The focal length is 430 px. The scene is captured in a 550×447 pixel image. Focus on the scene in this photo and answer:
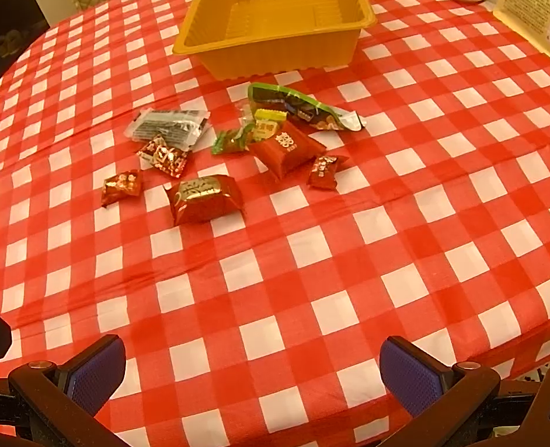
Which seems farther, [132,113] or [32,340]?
[132,113]

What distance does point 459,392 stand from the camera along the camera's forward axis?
3.06 inches

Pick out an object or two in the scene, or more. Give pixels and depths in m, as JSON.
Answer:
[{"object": "small red twisted candy", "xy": [121, 187], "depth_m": 0.397}, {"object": "small green candy", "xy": [230, 141], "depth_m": 0.411}, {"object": "long green wrinkly bag", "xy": [301, 106], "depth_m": 0.405}, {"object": "gold label", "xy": [202, 190], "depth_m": 0.356}, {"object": "empty orange plastic tray", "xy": [274, 54], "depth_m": 0.450}, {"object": "fat red packet", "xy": [286, 147], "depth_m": 0.376}]

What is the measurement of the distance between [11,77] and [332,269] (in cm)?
67.1

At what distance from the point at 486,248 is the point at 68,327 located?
349 mm

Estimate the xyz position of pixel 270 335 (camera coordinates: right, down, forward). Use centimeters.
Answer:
(-0.3, 8.1, 30.7)

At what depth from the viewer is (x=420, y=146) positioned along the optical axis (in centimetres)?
38.6

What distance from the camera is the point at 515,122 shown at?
38.4cm

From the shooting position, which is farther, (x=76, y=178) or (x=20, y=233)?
(x=76, y=178)

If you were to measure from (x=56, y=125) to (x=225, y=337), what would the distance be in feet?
1.278

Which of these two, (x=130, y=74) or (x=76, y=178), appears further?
(x=130, y=74)

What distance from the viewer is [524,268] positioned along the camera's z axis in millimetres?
299

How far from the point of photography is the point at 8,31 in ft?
8.638

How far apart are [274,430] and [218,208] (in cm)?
18.6

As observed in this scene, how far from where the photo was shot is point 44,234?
40.3cm

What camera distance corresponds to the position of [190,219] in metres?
0.361

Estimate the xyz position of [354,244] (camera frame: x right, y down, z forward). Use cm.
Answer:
(6.1, 1.6, 33.5)

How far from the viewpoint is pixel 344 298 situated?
0.313m
